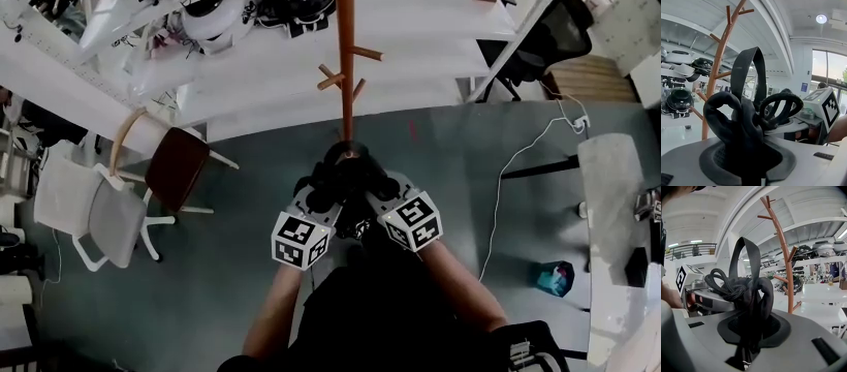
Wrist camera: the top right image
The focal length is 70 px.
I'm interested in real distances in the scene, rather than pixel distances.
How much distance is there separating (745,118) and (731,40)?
278.4 cm

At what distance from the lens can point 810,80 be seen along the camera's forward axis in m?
3.698

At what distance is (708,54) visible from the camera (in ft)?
3.367

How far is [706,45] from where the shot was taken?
750mm

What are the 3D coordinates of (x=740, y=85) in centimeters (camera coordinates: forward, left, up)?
(9.3, 1.8, 1.0)

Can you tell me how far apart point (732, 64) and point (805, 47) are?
500.6 centimetres

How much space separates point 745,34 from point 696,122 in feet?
7.660

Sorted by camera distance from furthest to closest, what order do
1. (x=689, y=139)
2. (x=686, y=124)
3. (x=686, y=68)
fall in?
(x=689, y=139), (x=686, y=124), (x=686, y=68)

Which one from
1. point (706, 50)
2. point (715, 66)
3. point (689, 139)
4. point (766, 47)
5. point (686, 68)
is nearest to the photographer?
point (715, 66)

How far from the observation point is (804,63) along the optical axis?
3.838 m

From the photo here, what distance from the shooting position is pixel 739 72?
0.097 m

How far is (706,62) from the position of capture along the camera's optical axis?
0.651 m

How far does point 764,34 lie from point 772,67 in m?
2.762

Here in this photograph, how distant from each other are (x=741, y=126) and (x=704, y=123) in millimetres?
336

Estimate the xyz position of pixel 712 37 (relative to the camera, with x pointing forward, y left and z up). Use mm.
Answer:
(284, 203, 295)

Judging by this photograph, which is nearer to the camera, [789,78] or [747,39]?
[747,39]

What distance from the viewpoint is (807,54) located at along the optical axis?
3.750 meters

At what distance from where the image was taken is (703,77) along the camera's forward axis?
21.59 inches

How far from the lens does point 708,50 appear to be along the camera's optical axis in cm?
90.5

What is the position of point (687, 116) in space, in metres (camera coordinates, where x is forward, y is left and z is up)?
(0.517, 0.660, -0.230)

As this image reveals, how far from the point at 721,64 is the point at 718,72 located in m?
0.152

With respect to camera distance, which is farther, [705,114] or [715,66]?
[715,66]

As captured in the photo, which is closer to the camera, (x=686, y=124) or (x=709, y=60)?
(x=686, y=124)
